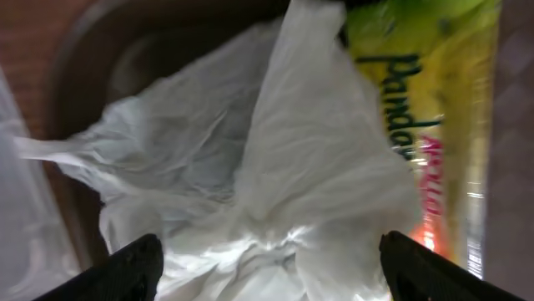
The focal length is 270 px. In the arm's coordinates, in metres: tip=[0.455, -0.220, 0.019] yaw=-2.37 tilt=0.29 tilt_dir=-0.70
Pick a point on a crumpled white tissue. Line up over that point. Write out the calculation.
Crumpled white tissue: at (251, 184)
Spot straight below the gripper: (266, 246)
Offset right in the image ≈ -0.006 m
Offset up in the image ≈ 0.023 m
Image right, in the arm's axes = (cos(yaw), sin(yaw)) = (cos(-2.37), sin(-2.37)) = (-0.717, -0.697)
Image up, in the arm's axes = (-sin(yaw), cos(yaw)) = (0.697, -0.717)
Move = offset right × image right + offset up × image up = -0.006 × (-0.717, -0.697) + 0.023 × (0.697, -0.717) = (0.020, -0.012) m
Target = tip + move = (0.455, -0.220) + (0.020, -0.012) = (0.475, -0.232) m
Distance to move = √(0.020² + (-0.012)²) = 0.023 m
Lined up before moving (within 0.02 m)? 0.023 ≥ 0.02, so no
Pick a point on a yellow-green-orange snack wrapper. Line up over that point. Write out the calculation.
Yellow-green-orange snack wrapper: at (425, 109)
Spot straight below the gripper: (266, 246)
Offset right in the image ≈ 0.056 m
Offset up in the image ≈ 0.049 m
Image right, in the arm's axes = (cos(yaw), sin(yaw)) = (cos(-2.37), sin(-2.37)) = (-0.717, -0.697)
Image up, in the arm's axes = (-sin(yaw), cos(yaw)) = (0.697, -0.717)
Move = offset right × image right + offset up × image up = 0.056 × (-0.717, -0.697) + 0.049 × (0.697, -0.717) = (-0.006, -0.074) m
Target = tip + move = (0.455, -0.220) + (-0.006, -0.074) = (0.449, -0.294) m
Distance to move = √((-0.006)² + (-0.074)²) = 0.074 m
Lined up before moving (within 0.02 m)? 0.074 ≥ 0.02, so no
